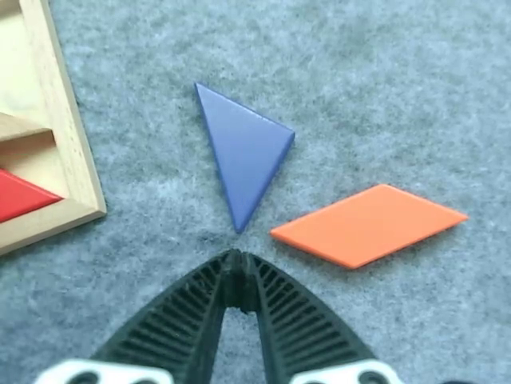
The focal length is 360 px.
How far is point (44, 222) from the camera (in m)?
0.140
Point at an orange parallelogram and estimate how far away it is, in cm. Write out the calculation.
Location: (367, 225)
Opposite edges: (355, 193), (382, 257)
Size in pixels = √((382 − 355)² + (257 − 193)²) = 69 px
Physical size ≈ 2.5 cm
Distance from the camera = focal length × physical size / size in pixels = 360 × 2.5 / 69 = 13.0 cm
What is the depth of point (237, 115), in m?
0.147
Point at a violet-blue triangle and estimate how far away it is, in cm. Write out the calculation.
Location: (243, 153)
Opposite edges: (214, 158), (294, 136)
Size in pixels = √((294 − 214)² + (158 − 136)²) = 83 px
Physical size ≈ 3.3 cm
Distance from the camera = focal length × physical size / size in pixels = 360 × 3.3 / 83 = 14.3 cm
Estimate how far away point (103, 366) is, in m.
0.072
